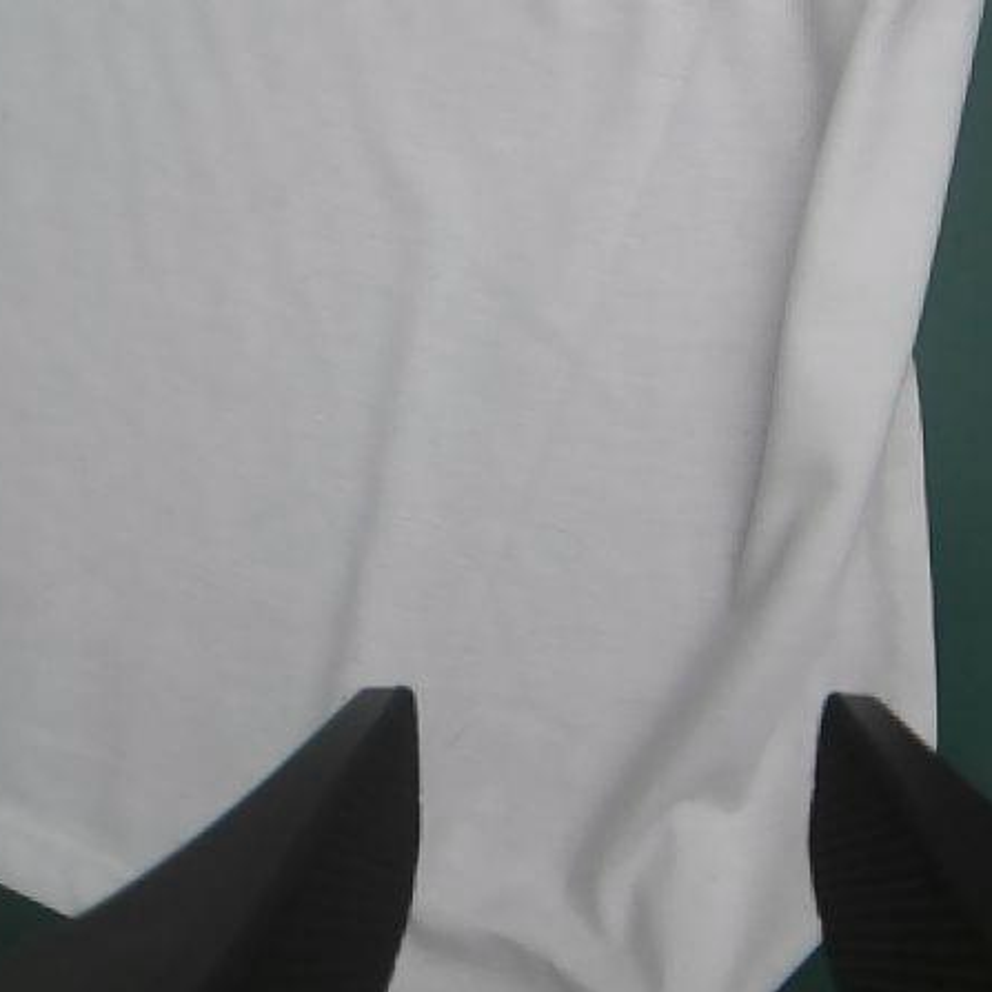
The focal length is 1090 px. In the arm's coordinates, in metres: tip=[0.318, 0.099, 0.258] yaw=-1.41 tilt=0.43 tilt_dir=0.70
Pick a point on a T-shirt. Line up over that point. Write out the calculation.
T-shirt: at (444, 349)
Going straight down, the gripper lands at: (755, 608)
Gap right in the image ~ -0.088 m
Gap up in the image ~ 0.070 m
Image right, in the arm's axes = (cos(yaw), sin(yaw)) = (cos(-1.41), sin(-1.41)) = (0.160, -0.987)
Image up, in the arm's axes = (-sin(yaw), cos(yaw)) = (0.987, 0.160)
Move = gap right * image right + gap up * image up = -0.088 * (0.160, -0.987) + 0.070 * (0.987, 0.160) = (0.055, 0.098) m
Goal = tip + move = (0.318, 0.099) + (0.055, 0.098) = (0.373, 0.197) m
Length of the move = sqrt(0.055**2 + 0.098**2) = 0.112 m
Lined up before the move (within 0.02 m)? 0.112 >= 0.02, so no
